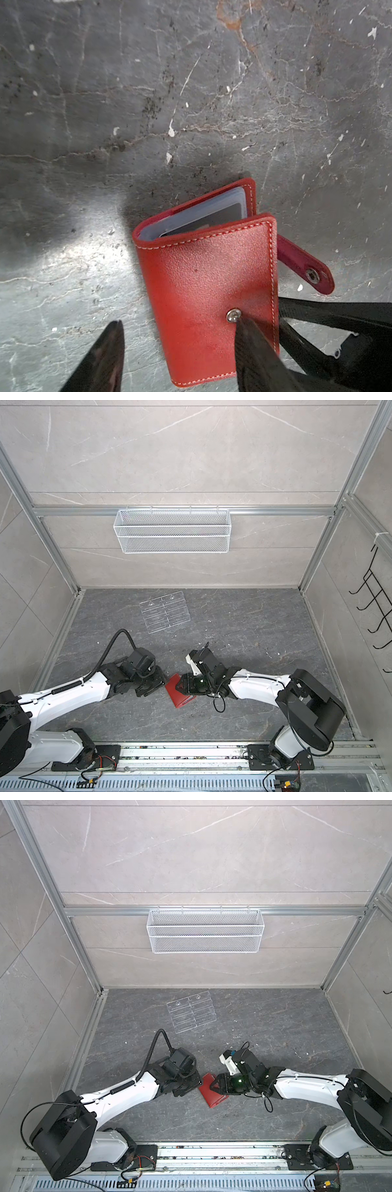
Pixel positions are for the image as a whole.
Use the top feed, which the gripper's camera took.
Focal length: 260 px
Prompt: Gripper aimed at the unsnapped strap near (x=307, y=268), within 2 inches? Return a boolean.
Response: False

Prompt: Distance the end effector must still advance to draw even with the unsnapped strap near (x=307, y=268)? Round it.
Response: 2 inches.

